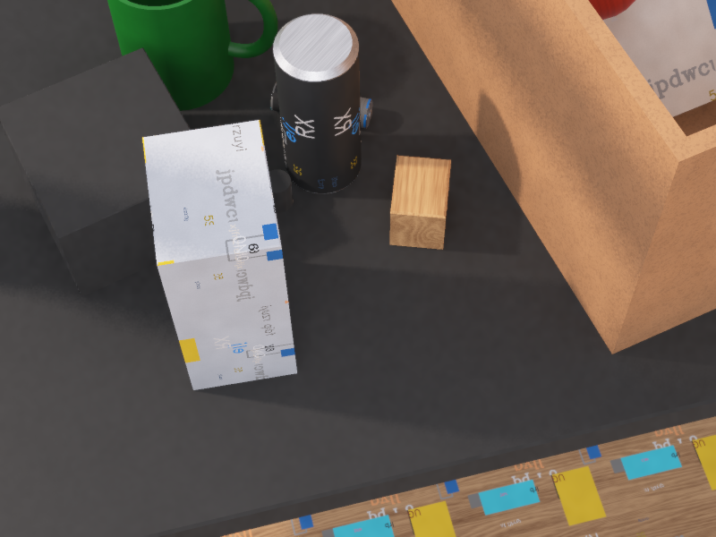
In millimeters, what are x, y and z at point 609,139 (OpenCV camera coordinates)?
(139, -71, 735)

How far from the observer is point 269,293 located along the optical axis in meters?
0.758

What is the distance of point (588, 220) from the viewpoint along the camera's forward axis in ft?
2.656

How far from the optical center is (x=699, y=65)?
2.917 ft

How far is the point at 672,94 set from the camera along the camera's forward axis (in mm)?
887

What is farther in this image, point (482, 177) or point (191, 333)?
point (482, 177)

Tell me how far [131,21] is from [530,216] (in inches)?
11.69

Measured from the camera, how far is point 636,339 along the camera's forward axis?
857mm

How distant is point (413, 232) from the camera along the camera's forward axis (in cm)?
88.3

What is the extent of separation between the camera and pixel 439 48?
946 millimetres

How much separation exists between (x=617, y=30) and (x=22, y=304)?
431 millimetres

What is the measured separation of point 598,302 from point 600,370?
0.044m

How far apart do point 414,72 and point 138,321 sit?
276mm

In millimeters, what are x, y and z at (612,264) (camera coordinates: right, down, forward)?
(153, -2, 800)

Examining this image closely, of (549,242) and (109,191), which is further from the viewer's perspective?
(549,242)

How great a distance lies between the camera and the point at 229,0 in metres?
1.010

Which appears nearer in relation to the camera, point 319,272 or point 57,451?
point 57,451
